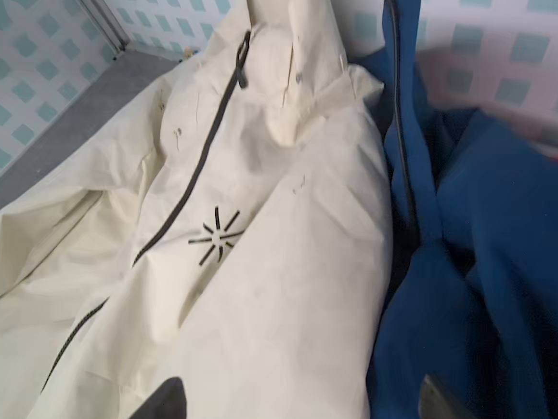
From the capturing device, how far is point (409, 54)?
212 millimetres

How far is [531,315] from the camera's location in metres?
0.12

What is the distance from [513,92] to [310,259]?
0.34m

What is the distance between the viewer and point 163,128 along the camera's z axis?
0.46 meters

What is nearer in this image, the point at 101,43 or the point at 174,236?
the point at 174,236

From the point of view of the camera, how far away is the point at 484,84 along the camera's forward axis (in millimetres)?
377

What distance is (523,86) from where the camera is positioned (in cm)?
35.4

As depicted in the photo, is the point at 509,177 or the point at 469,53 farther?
the point at 469,53

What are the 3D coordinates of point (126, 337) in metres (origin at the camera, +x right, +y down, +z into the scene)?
(-0.130, 0.102, 0.285)

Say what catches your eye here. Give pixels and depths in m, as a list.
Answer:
- blue garment (499, 248): 0.131 m

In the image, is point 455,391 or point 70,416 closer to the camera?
point 455,391

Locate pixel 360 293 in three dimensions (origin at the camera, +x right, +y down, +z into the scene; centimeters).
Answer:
(4.9, 4.7, 18.9)

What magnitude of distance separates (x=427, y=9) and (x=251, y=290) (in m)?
0.35

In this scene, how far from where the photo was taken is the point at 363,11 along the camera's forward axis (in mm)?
402

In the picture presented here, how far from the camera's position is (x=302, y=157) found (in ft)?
0.90

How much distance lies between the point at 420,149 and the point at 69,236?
46.0 centimetres

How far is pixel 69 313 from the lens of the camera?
0.42 meters

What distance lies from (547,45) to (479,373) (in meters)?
0.34
